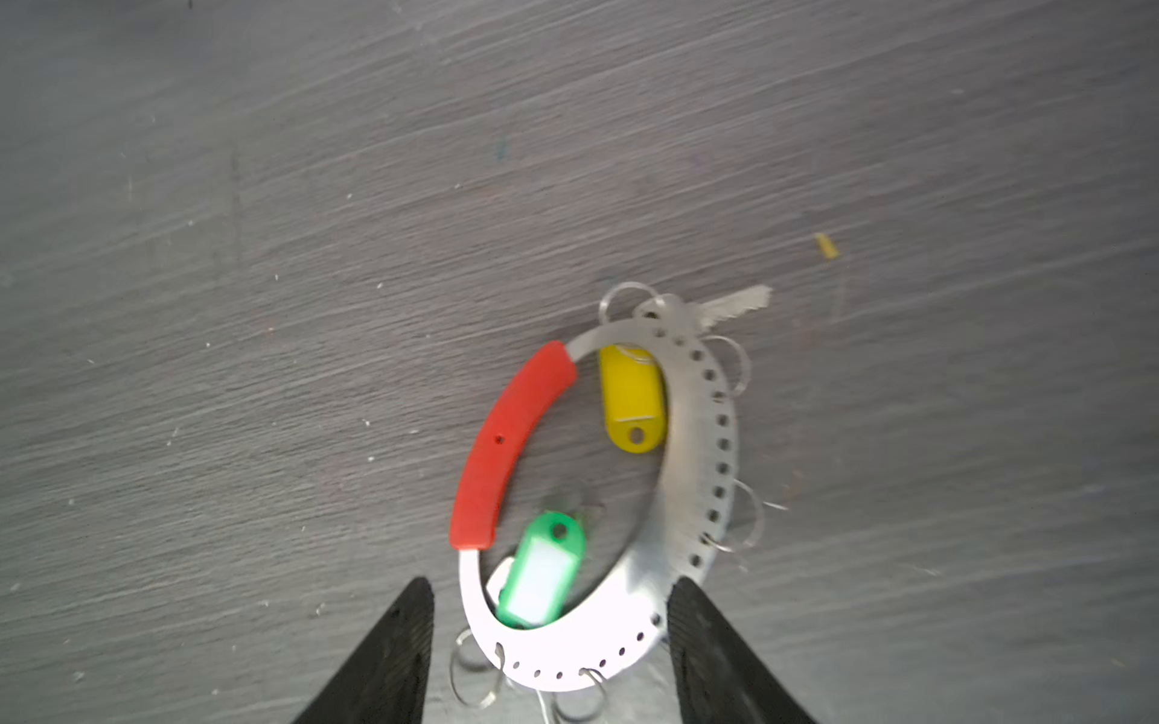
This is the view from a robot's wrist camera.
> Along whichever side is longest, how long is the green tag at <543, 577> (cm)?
Around 4.3 cm
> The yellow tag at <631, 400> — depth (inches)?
Around 6.3 in
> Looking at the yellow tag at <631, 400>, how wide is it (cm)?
Around 2.4 cm
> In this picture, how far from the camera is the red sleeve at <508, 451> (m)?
Around 0.155 m
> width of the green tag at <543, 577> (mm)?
Around 23 mm
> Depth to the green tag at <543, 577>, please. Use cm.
Around 14.8 cm
